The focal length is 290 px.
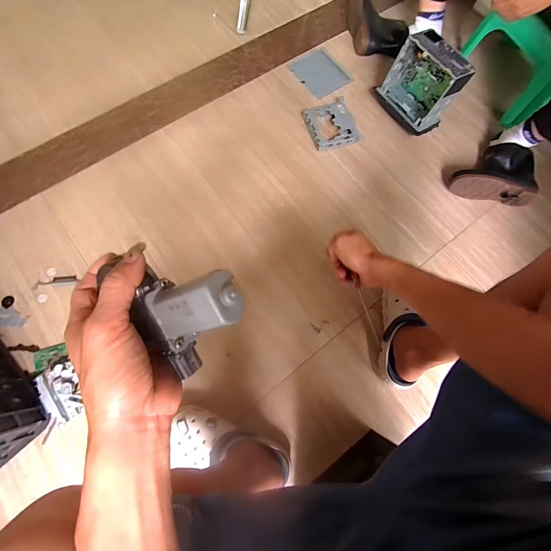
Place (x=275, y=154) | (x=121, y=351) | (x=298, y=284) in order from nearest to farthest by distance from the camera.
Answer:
(x=121, y=351)
(x=298, y=284)
(x=275, y=154)

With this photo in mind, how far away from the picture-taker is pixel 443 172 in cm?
83.3

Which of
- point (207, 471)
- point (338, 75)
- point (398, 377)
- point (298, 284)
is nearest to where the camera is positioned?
point (207, 471)

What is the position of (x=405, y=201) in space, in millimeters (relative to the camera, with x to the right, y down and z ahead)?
(367, -210, 809)

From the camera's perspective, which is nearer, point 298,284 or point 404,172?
point 298,284

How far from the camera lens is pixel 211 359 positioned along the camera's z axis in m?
0.656

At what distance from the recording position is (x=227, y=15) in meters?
0.970

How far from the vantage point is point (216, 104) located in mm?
876

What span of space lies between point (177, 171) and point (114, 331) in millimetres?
719

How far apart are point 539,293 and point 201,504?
46.9cm

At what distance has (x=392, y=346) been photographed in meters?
0.649

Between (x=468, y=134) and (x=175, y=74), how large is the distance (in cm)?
92.3

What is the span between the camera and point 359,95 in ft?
2.887

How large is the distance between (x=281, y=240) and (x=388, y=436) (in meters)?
0.529

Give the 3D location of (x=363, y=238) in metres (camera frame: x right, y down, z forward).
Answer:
(0.144, -0.060, 0.464)

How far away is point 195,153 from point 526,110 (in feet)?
3.039

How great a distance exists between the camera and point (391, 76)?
809 millimetres

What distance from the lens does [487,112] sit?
864 millimetres

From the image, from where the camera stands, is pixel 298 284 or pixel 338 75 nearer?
pixel 298 284

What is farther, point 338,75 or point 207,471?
point 338,75

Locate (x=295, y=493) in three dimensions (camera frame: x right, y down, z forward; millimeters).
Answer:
(23, 255, 335)

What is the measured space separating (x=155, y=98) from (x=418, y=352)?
101.4 cm

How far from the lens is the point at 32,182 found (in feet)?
2.560
